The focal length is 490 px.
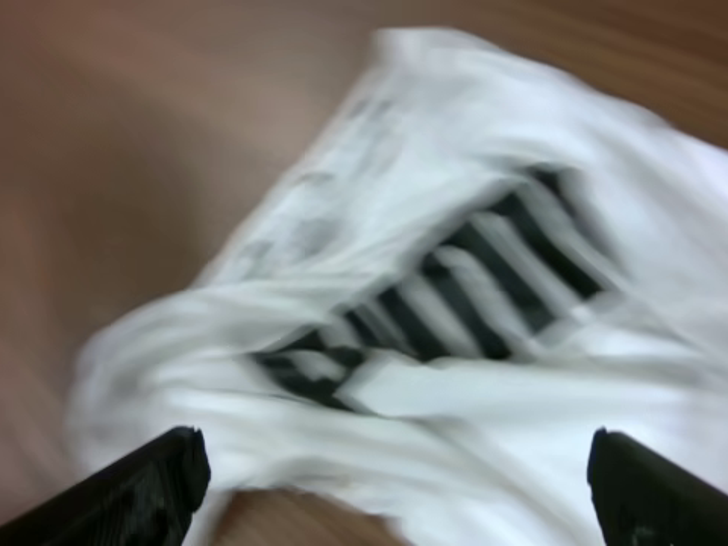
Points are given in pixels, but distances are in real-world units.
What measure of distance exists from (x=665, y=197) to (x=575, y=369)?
10.1cm

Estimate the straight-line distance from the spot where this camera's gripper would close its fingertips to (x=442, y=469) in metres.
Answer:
0.178

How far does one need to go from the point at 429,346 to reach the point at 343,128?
145mm

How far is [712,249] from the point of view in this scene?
0.768 ft

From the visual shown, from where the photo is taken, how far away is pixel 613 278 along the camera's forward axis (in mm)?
246

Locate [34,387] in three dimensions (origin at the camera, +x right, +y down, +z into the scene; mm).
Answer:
(-222, 77, 345)

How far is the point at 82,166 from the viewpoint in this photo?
1.200ft

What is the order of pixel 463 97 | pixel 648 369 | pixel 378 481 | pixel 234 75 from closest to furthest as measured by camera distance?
pixel 648 369 < pixel 378 481 < pixel 463 97 < pixel 234 75

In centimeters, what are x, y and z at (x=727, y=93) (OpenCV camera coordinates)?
(19.2, -9.5, 24.4)

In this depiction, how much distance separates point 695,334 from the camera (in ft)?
0.755

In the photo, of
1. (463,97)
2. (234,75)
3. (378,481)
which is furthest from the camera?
(234,75)

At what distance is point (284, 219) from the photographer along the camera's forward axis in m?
0.309

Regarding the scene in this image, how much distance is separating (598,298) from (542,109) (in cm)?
11.1

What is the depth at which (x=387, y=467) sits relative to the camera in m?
0.264

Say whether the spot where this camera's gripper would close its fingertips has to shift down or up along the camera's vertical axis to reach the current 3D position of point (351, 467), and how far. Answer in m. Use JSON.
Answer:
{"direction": "down", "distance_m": 0.072}

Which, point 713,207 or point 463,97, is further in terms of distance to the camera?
point 463,97

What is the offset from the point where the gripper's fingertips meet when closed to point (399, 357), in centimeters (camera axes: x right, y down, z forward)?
(1.4, 1.2, 17.8)

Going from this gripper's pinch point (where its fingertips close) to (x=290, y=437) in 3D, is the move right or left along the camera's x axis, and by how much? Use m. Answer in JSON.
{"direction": "left", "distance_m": 0.048}

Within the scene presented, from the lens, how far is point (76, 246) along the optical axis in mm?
354

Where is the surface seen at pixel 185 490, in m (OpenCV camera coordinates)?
(-0.031, 0.038, 0.089)

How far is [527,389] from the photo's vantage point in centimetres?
24.9

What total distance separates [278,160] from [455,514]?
0.759 feet

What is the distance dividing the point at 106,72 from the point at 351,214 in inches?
9.04

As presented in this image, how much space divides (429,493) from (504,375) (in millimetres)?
73

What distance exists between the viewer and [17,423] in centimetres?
34.4

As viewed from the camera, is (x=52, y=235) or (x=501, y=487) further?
(x=52, y=235)

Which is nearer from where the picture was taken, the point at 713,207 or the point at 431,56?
the point at 713,207
